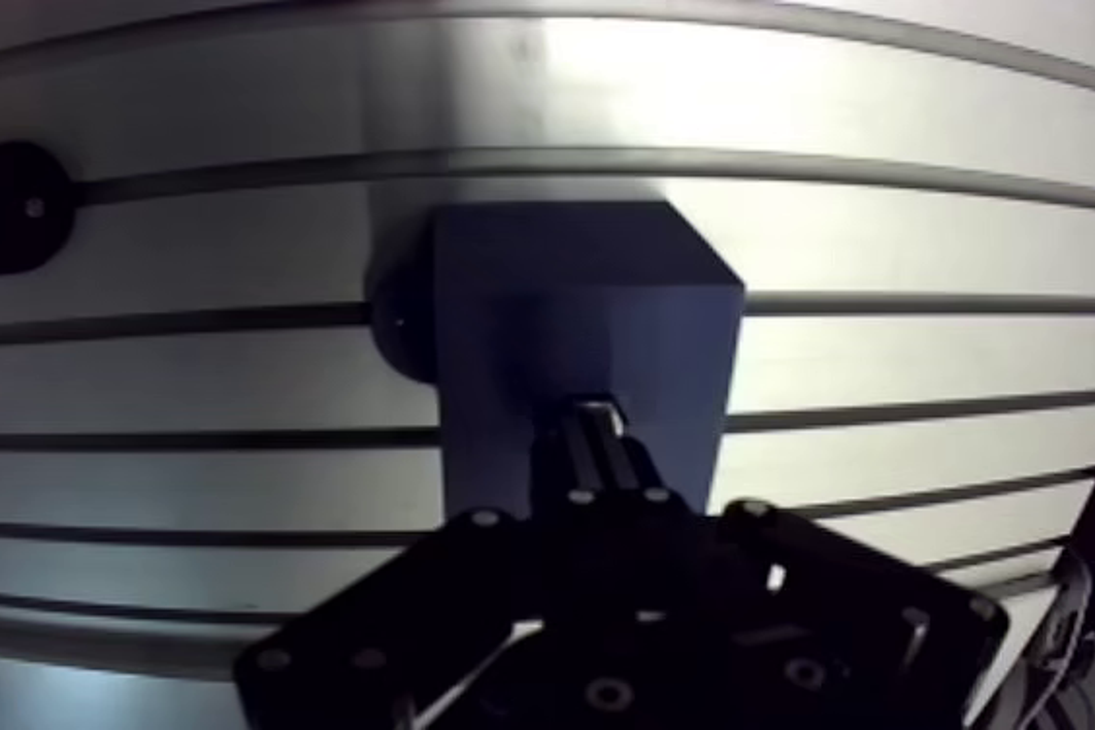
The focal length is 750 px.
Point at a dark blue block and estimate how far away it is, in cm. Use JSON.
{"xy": [585, 290], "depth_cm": 16.8}
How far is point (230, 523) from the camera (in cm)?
29.2
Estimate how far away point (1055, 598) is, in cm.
33.0
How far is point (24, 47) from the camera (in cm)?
20.0
